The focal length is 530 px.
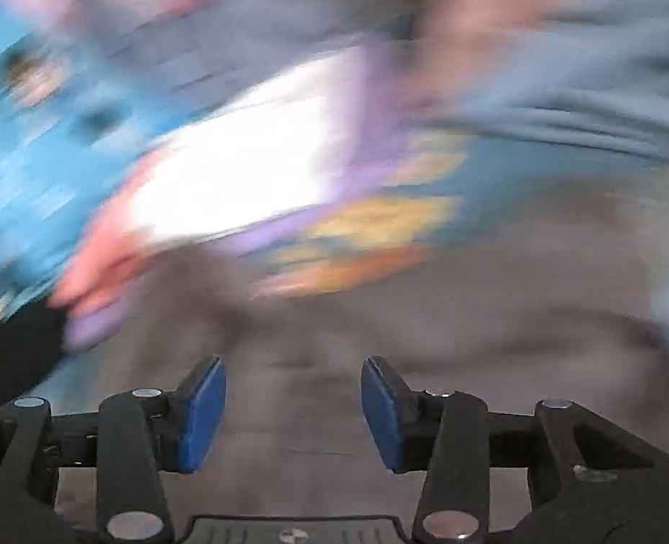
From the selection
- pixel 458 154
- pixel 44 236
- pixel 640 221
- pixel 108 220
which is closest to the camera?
pixel 640 221

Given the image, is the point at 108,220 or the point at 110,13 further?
the point at 110,13

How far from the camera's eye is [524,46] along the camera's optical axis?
0.335 metres

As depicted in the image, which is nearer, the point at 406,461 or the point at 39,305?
the point at 406,461

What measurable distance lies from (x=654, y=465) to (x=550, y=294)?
0.189 m

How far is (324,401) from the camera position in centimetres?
25.5

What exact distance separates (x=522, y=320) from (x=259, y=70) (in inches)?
21.70

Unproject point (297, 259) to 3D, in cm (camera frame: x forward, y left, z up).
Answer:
(38.6, 2.7, 0.9)

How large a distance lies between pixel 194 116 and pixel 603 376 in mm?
665

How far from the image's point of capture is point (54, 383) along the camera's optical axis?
0.554 metres

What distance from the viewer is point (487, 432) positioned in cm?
8.1

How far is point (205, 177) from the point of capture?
447 millimetres

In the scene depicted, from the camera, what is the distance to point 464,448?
7.6 centimetres

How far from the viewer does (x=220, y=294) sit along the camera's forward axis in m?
0.335

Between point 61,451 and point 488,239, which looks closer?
point 61,451

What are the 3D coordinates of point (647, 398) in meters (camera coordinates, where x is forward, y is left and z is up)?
(0.185, -0.127, -0.052)

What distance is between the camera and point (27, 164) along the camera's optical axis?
624 mm

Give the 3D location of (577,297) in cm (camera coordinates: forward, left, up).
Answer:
(23.6, -11.6, -1.3)

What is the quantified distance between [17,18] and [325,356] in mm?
675

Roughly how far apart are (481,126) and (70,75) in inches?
22.17

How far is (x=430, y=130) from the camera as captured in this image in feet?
1.328

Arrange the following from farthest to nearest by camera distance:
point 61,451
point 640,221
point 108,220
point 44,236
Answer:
1. point 44,236
2. point 108,220
3. point 640,221
4. point 61,451

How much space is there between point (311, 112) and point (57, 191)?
0.401m
